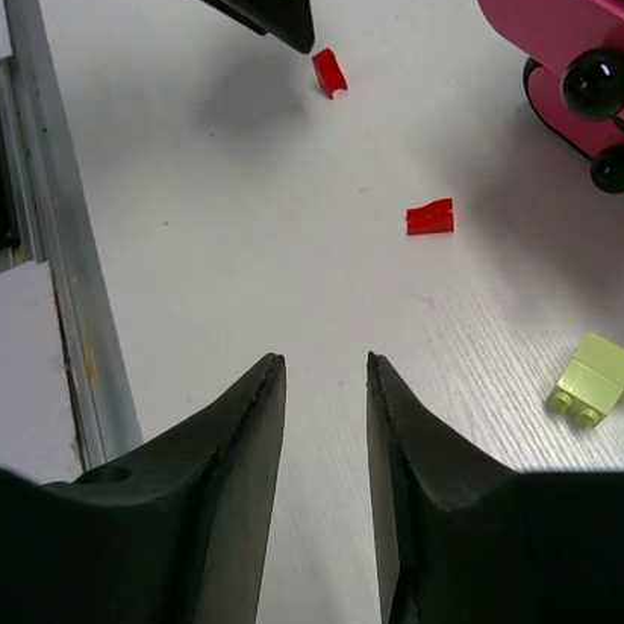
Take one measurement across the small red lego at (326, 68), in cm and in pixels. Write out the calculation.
Physical size ≈ 3.1 cm
Edges: (319, 53), (336, 90)
Size in the image = √((336 - 319)² + (90 - 53)²) = 41 px
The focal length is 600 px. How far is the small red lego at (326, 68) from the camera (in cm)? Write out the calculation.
Depth = focal length · physical size / size in the image = 600 · 3.1 / 41 = 45.4 cm
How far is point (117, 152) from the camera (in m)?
0.489
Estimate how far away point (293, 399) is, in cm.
38.1
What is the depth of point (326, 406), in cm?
37.5
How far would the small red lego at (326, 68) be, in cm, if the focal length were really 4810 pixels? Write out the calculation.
Depth = focal length · physical size / size in the image = 4810 · 3.1 / 41 = 363.7 cm
